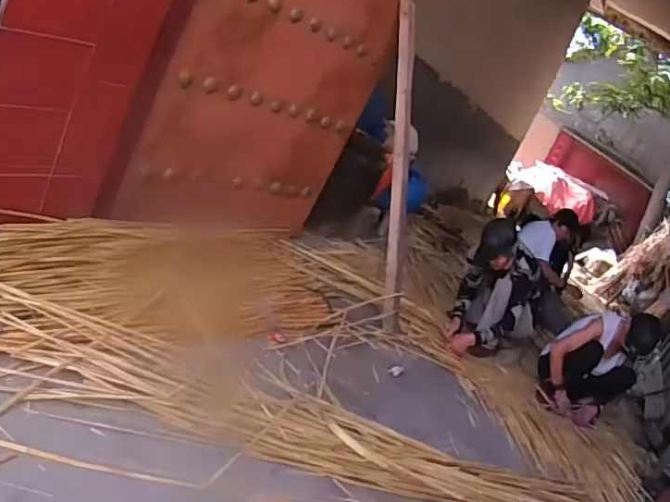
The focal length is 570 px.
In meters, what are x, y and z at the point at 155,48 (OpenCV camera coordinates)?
(-0.470, -0.564, 1.440)

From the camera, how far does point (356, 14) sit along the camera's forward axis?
1930 mm

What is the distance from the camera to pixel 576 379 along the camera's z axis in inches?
82.71

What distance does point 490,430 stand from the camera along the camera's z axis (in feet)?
5.85

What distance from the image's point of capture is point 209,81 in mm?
1634

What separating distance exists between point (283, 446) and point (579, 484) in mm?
1122

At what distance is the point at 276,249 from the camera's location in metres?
2.06

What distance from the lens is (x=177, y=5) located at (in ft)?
4.62

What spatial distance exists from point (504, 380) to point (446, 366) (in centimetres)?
28.9

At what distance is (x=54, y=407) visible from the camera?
102.0cm

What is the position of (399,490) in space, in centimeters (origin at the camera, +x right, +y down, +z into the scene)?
(17.9, 58.0, 130.9)

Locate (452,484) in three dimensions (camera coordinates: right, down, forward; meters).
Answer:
(0.336, 0.604, 1.403)

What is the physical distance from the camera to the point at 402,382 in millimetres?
1834

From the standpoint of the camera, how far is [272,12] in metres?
1.67
